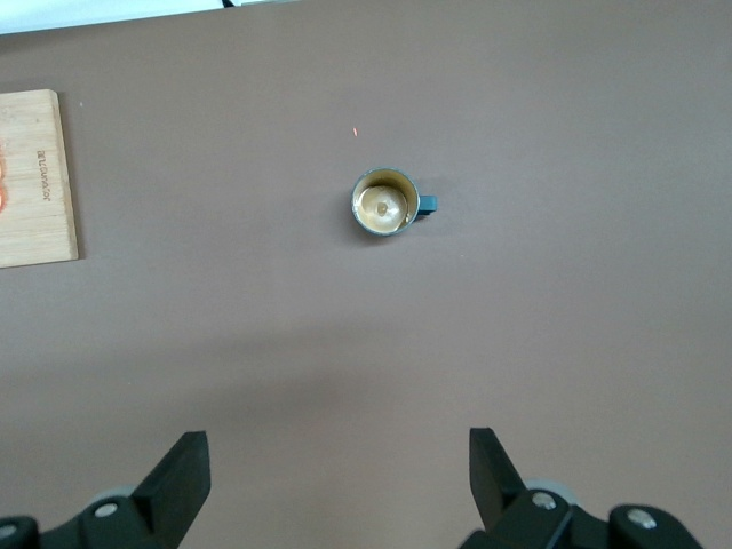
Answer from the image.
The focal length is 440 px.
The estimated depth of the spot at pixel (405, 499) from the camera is 0.640 m.
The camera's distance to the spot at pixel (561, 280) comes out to 0.628 m.
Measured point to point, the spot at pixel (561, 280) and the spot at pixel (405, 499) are 0.387 m apart.
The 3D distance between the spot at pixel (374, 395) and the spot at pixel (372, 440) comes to 0.067 m.
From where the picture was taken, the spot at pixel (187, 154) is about 0.629 m away.
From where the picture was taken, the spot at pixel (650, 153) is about 0.620 m away.
